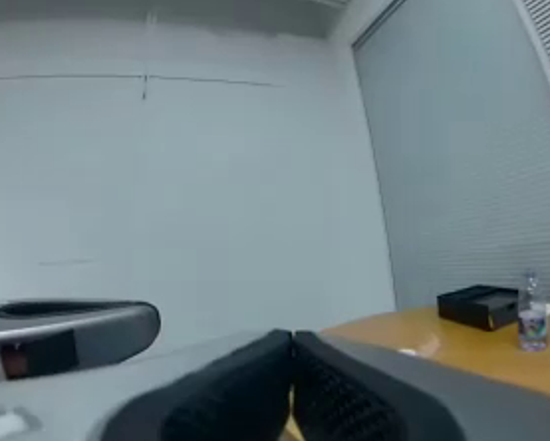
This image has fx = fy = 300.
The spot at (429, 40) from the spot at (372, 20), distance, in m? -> Roughly 0.52 meters.
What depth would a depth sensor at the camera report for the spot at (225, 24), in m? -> Roughly 1.87 meters.
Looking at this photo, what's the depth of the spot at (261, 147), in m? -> Roughly 1.83 meters.
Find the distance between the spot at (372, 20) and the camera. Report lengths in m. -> Roughly 1.58 meters.
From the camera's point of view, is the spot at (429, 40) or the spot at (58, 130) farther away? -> The spot at (58, 130).
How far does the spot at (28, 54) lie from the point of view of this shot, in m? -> Roughly 1.42 meters.
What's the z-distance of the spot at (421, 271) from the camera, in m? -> Roughly 1.50 meters.
